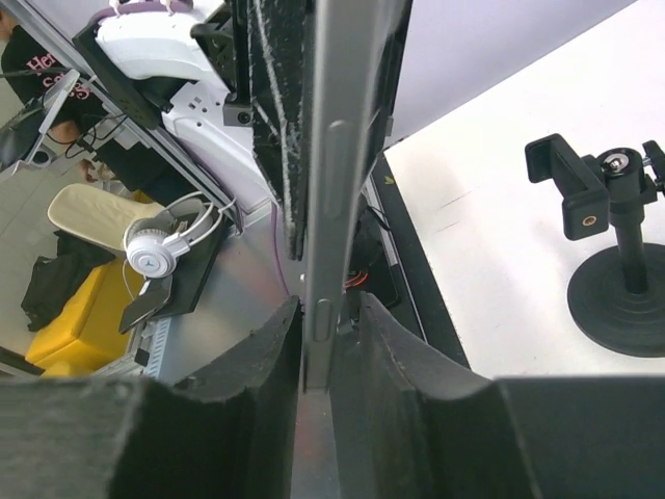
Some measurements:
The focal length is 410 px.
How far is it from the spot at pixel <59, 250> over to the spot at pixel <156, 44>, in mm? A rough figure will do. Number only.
2448
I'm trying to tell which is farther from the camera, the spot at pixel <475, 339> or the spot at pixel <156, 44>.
spot at pixel <475, 339>
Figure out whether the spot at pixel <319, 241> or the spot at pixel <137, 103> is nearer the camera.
spot at pixel <319, 241>
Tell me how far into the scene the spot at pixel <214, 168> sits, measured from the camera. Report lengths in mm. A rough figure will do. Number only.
801
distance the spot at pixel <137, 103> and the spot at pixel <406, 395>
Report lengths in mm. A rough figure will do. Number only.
476
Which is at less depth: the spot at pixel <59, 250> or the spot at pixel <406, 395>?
spot at pixel <406, 395>
